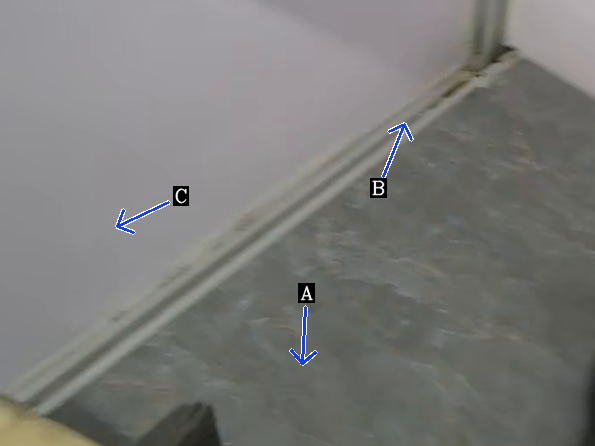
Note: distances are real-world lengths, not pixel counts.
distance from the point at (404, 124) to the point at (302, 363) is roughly 220 mm
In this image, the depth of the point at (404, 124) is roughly 523 mm.
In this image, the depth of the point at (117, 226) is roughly 458 mm.
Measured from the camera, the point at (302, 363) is 401 mm away.
